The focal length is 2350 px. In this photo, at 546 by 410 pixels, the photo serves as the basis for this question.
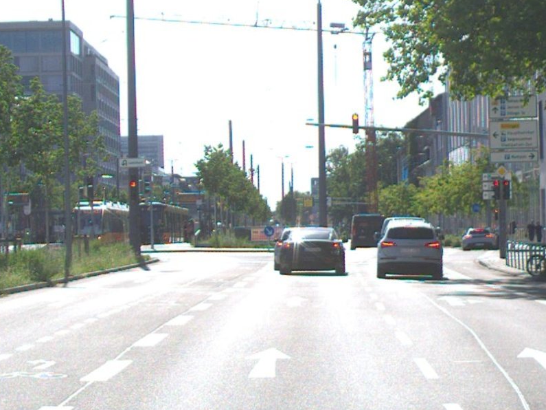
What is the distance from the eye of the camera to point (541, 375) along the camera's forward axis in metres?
22.1

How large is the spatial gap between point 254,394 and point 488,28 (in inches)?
1626

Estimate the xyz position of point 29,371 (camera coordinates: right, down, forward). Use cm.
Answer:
(-238, 161, 2299)

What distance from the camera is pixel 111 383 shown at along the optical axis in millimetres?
21180

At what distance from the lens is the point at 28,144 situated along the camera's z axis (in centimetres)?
6326

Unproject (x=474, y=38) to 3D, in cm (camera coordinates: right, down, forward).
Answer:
(550, -452, 6445)

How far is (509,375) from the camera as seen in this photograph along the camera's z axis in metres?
22.2

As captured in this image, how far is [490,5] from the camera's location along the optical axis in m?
60.4

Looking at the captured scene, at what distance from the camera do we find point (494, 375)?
22.2 meters

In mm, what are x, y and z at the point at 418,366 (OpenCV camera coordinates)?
(1452, 1598, 23453)

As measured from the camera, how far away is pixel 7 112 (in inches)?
2096

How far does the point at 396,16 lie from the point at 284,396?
58118 mm

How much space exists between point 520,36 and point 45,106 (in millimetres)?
13137

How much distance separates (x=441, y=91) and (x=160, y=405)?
57.4 meters

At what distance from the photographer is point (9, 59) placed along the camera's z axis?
53436 millimetres

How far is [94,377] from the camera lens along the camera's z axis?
873 inches
